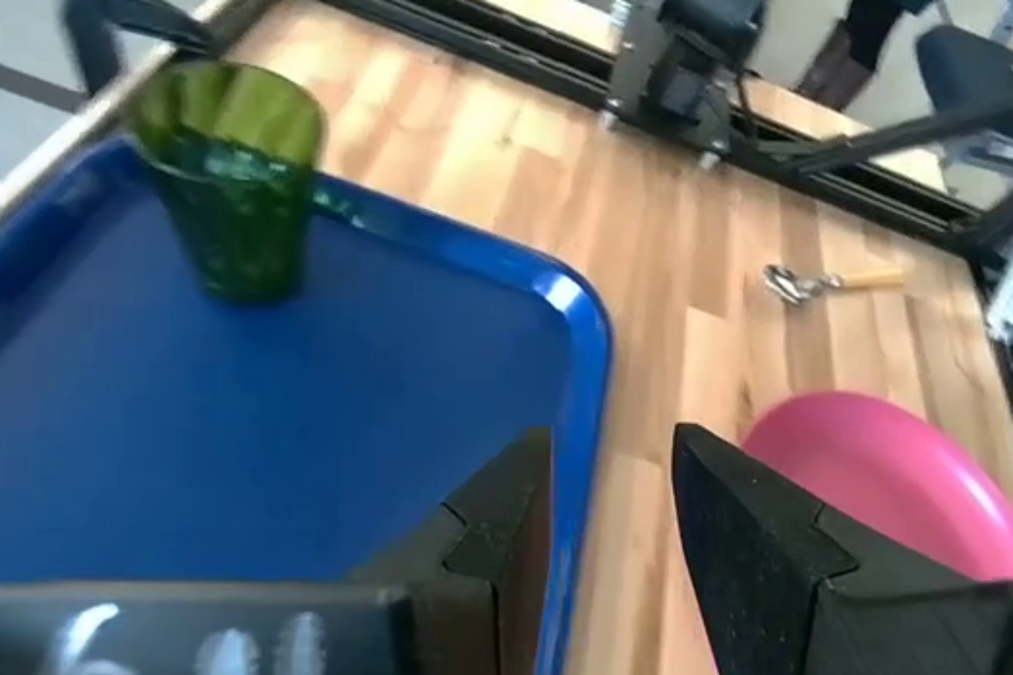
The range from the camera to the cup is 33.6 cm.
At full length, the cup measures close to 12.5 cm.
